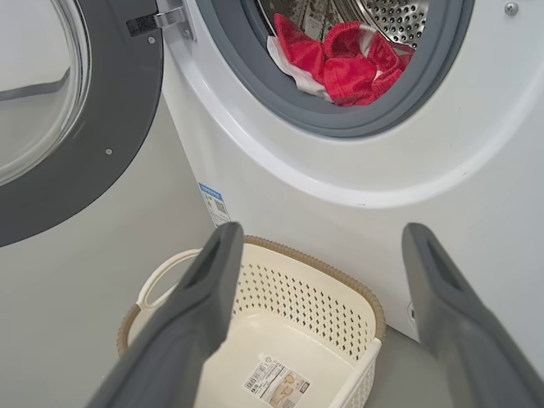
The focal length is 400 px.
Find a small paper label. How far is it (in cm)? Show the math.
Position in the image: (274, 383)
Edges: (254, 370), (299, 400)
Apparent size = √((299 − 254)² + (400 − 370)²) = 54 px
True size ≈ 7.1 cm
Depth = focal length × true size / apparent size = 400 × 7.1 / 54 = 52.6 cm
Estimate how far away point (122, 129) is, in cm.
49.4
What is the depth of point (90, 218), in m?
0.847
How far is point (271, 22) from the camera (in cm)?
51.6
